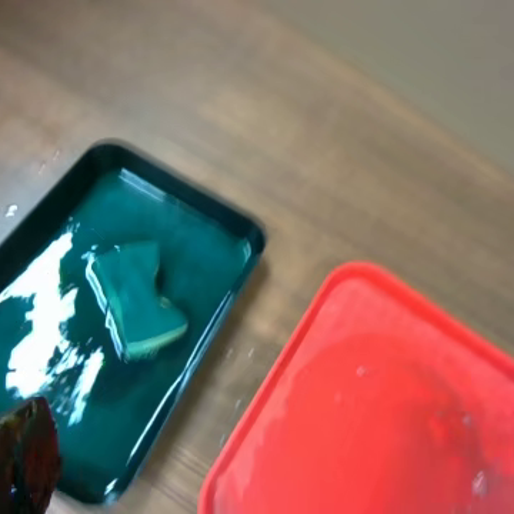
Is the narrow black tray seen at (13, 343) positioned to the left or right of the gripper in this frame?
left

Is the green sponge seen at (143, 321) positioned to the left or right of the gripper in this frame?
left

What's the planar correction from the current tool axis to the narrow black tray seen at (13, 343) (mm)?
226 left / 156 down

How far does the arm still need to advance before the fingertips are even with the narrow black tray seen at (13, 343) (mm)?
236

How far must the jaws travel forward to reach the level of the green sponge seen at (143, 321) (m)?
0.251

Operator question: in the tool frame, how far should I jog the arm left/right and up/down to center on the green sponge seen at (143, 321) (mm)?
121 left / 145 down

